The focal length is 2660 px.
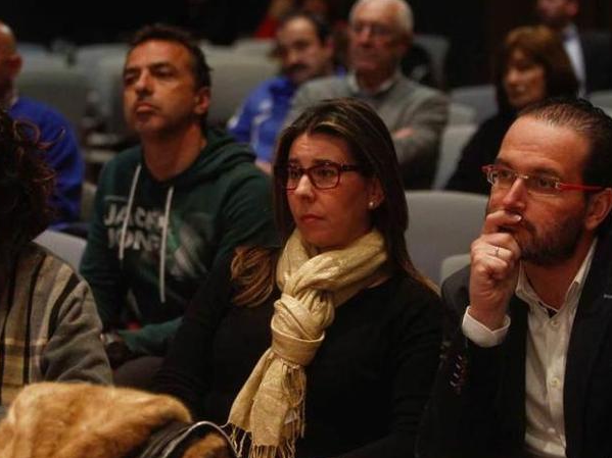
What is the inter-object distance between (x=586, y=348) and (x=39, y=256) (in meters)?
1.30

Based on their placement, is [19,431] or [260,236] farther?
[260,236]

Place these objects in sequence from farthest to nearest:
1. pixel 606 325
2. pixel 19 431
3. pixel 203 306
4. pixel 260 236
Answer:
1. pixel 260 236
2. pixel 203 306
3. pixel 606 325
4. pixel 19 431

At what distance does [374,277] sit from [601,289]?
2.45ft

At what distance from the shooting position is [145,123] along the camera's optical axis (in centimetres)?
671

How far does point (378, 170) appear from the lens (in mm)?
5137

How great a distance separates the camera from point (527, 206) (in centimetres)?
450

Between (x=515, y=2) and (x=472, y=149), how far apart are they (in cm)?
984

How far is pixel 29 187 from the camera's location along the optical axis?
526 cm

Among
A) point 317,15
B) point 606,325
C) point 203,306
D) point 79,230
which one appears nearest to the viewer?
point 606,325

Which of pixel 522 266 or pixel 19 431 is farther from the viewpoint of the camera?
pixel 522 266

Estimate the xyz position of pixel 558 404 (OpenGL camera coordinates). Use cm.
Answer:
(43, -30, -454)

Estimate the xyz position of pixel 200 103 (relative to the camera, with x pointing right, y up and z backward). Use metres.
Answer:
(-0.27, 0.33, -6.88)

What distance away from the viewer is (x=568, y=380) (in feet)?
14.6

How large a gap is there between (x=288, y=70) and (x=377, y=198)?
5492mm

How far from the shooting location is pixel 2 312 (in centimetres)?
515

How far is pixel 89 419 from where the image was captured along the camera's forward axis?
3.72m

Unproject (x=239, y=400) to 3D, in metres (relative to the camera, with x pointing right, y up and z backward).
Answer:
(-0.13, -0.33, -5.13)

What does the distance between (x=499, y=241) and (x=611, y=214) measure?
248 mm

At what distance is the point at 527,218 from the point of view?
450 cm

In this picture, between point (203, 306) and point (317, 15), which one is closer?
point (203, 306)

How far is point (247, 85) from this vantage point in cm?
1219

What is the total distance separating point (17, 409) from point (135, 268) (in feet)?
9.62
